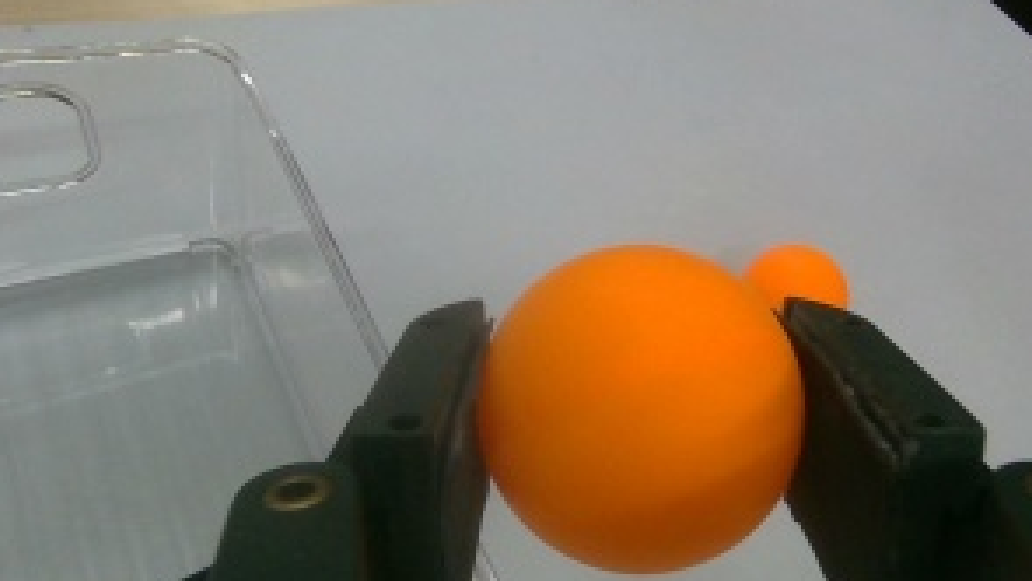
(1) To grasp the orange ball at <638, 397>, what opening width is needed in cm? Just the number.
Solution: 3.3
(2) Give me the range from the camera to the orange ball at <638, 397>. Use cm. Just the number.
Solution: 6.9
